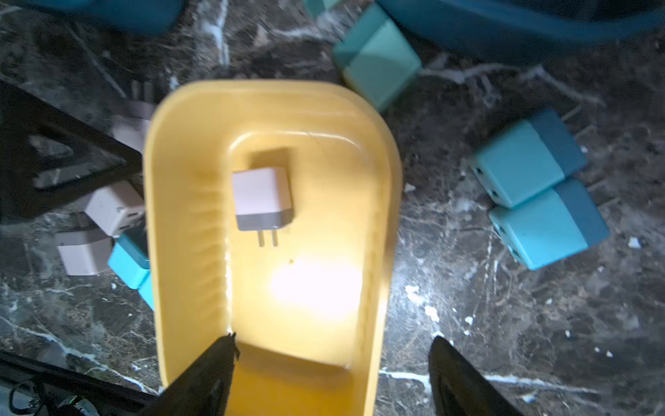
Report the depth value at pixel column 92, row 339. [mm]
About 296 millimetres from the camera.
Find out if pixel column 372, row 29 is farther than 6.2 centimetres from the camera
yes
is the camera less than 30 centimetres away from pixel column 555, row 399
yes
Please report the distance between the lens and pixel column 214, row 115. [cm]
Roughly 16.0 centimetres.
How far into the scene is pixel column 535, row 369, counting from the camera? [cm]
18.4 centimetres or so.
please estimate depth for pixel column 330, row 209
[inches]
I'd say 7.8 inches.
